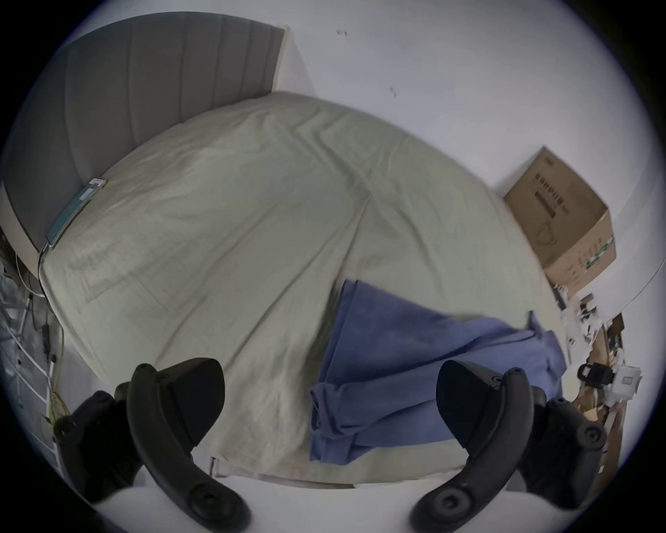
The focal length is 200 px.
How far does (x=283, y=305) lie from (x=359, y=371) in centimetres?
9.2

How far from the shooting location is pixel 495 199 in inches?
29.06

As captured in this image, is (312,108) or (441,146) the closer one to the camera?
(312,108)

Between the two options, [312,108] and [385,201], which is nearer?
[385,201]

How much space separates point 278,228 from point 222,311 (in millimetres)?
115

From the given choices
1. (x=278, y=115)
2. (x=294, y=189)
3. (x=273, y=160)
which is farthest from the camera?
(x=278, y=115)

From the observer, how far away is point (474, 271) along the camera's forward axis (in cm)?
30.7

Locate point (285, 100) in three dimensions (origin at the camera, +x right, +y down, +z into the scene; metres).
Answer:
(-0.191, -0.675, 0.594)

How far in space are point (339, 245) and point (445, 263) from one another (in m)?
0.18

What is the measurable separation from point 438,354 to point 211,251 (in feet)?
0.88

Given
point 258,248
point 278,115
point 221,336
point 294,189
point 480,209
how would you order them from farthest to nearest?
point 480,209 → point 278,115 → point 294,189 → point 258,248 → point 221,336

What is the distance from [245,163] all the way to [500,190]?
139.1 cm

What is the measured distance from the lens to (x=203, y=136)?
304 mm

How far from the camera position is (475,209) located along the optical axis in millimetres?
496

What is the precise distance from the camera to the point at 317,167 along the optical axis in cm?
32.1

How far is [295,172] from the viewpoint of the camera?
294 millimetres

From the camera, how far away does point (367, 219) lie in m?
0.28

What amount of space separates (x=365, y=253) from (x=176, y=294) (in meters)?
0.22

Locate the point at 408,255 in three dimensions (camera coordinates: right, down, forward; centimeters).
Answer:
(10.6, -1.6, 26.6)

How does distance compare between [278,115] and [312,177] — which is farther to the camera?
[278,115]

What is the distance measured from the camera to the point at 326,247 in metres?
0.23

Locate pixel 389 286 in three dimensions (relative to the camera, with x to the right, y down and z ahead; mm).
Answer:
(66, 22, 227)

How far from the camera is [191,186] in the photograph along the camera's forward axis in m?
0.22
